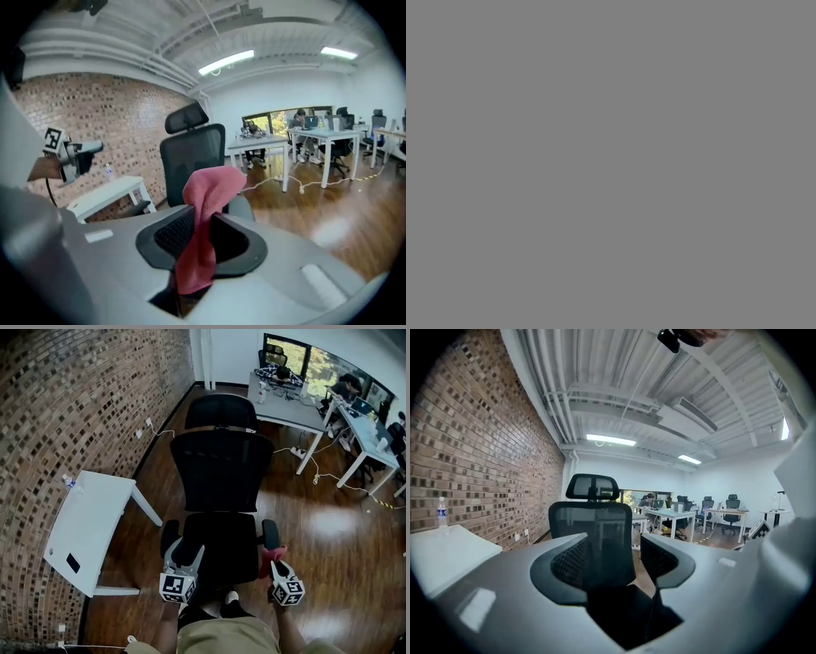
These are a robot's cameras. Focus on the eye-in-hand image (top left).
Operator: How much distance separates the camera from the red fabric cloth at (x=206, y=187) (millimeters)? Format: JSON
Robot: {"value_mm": 111}
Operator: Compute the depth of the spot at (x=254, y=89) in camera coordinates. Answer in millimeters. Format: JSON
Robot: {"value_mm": 2277}
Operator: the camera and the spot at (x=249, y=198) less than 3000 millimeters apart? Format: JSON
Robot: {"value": true}
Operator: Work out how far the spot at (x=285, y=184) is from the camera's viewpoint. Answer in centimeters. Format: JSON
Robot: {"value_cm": 104.1}
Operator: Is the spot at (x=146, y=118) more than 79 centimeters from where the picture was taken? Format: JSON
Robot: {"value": true}
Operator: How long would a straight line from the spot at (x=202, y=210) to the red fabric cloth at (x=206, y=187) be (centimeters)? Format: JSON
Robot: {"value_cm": 2.7}
